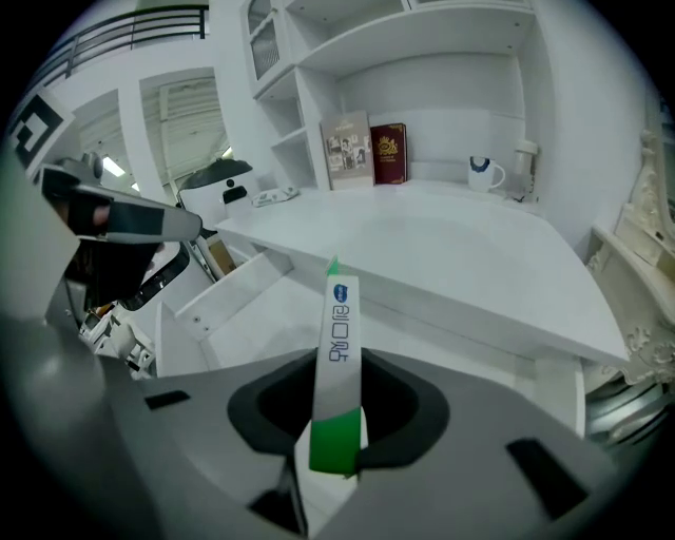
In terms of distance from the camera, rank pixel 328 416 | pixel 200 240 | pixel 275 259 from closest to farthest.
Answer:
pixel 328 416, pixel 275 259, pixel 200 240

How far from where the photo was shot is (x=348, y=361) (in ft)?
0.287

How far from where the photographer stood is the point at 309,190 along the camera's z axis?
2.297ft

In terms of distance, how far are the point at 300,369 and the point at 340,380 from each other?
24 millimetres

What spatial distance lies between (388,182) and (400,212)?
1.227 ft

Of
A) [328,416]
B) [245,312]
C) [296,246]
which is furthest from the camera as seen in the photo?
[245,312]

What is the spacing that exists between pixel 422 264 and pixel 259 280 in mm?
337

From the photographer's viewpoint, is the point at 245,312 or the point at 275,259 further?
the point at 275,259

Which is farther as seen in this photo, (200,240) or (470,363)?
(200,240)

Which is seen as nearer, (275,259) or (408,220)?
(408,220)

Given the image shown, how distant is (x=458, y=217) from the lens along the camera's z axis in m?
0.235

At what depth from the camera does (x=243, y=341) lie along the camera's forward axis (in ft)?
0.833

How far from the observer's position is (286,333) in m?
0.260

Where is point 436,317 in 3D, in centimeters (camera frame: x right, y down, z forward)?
(14.7, 7.5, 21.9)

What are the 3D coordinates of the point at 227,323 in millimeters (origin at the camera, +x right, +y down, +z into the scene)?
(-244, 115, 291)

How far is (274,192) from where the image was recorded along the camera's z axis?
59.8 centimetres

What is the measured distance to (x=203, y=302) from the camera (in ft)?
0.827

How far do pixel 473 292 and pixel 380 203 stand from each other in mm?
301

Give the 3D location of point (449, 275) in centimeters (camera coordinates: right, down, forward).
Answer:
(10.3, 0.6, 13.4)

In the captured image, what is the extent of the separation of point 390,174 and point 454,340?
587 millimetres

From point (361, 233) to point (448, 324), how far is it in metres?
0.193

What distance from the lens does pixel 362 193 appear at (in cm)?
47.3

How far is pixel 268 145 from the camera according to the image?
60.6 cm
